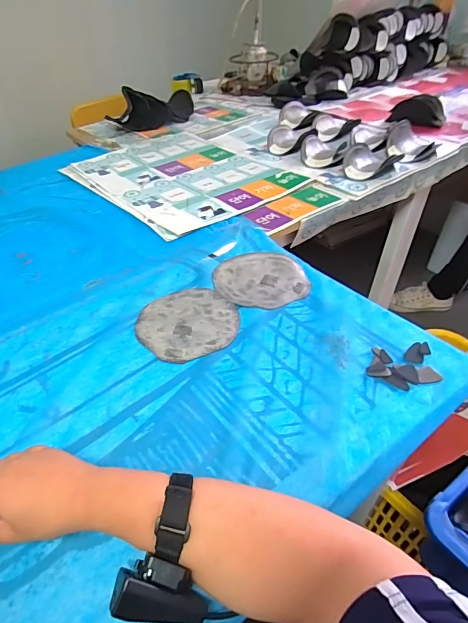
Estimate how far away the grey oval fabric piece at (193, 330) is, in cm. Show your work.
Opposite edges: (139, 341), (237, 307)
Real span ~ 15.2 cm
Span in pixels = sqrt((237 - 139)**2 + (341 - 307)**2) = 104 px
Focal length ~ 390 px
Depth = focal length * real span / span in pixels = 390 * 15.2 / 104 = 57.0 cm
